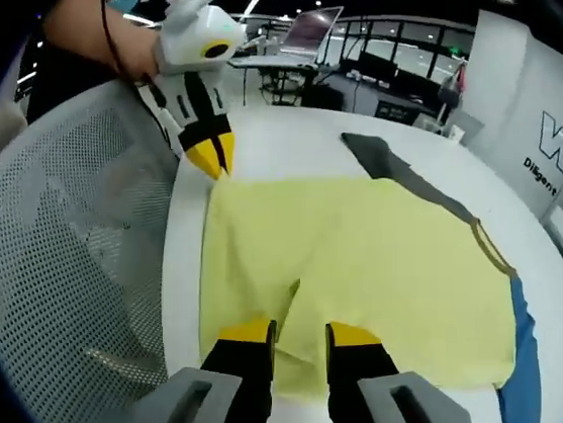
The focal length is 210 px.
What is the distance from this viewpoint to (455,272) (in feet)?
0.604

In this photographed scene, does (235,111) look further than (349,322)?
Yes

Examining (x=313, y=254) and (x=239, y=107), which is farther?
(x=239, y=107)

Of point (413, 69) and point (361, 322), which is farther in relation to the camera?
point (413, 69)

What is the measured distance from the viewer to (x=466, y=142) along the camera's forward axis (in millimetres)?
1421

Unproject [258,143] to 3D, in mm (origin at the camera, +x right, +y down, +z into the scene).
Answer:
(-40, -115, 348)

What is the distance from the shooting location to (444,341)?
0.405 ft

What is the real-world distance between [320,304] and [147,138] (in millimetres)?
284

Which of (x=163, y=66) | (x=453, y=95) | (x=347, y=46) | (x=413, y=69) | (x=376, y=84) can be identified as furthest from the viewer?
(x=347, y=46)

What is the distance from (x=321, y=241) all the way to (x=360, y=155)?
233 millimetres

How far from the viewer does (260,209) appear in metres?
0.222

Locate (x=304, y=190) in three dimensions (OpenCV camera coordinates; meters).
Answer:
(0.028, -0.025, 0.257)

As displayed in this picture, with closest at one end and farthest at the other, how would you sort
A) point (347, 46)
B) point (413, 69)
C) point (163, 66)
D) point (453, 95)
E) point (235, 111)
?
point (163, 66)
point (235, 111)
point (453, 95)
point (413, 69)
point (347, 46)

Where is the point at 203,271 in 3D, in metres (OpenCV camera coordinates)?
(-0.064, 0.048, 0.163)

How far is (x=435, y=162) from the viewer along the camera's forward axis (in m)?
0.437

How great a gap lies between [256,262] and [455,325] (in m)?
0.205

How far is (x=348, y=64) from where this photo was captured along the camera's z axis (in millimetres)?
2163

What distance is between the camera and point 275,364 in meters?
0.114

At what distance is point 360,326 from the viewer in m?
0.140

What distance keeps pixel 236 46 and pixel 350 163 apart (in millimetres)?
251

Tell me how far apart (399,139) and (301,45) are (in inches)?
18.70

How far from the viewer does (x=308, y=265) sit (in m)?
0.179

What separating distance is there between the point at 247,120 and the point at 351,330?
43.9 centimetres
